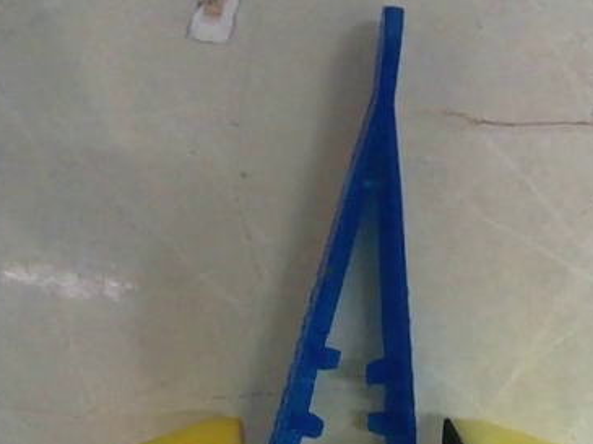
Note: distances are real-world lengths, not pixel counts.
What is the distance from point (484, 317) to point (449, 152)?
25mm

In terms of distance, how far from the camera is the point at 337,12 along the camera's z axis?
79 millimetres

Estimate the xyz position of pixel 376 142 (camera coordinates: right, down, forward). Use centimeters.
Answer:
(1.0, -1.0, 8.2)

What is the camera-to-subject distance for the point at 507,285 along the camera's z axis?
0.287 ft

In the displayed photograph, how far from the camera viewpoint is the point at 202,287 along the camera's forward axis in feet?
0.30

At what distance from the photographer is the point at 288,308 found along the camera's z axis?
3.57 inches

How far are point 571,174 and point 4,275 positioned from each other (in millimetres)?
79

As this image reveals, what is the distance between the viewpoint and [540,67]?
79 mm

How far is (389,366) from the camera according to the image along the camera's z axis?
8.8 centimetres

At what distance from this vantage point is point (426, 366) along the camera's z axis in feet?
0.30

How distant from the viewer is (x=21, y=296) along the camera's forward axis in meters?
0.09

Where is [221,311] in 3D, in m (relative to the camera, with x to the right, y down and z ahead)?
(-0.010, 0.013, 0.092)

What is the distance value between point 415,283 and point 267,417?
3.0cm

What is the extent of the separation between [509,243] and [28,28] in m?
0.07

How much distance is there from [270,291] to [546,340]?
0.04 m

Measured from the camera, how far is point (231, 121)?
8.4cm

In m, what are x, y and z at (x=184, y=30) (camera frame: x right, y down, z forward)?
(-0.014, -0.024, 0.081)

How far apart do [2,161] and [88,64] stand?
0.060 feet
